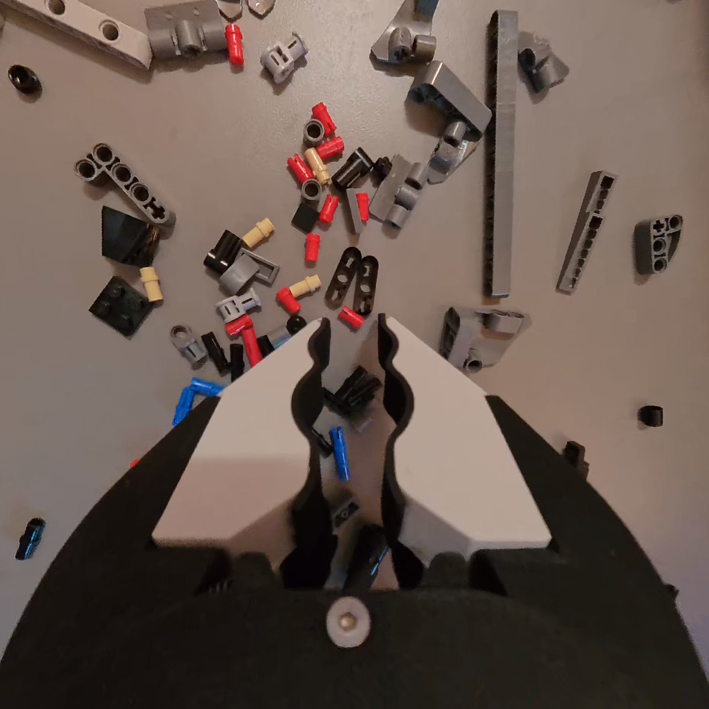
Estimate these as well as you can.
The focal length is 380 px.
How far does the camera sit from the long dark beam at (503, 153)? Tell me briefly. Estimated at 14.7 centimeters.
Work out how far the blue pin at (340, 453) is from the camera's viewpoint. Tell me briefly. About 16.1 centimeters from the camera.
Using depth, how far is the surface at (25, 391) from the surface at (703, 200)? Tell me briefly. Best guess: 29.1 centimeters.
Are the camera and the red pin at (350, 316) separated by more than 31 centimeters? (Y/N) N.
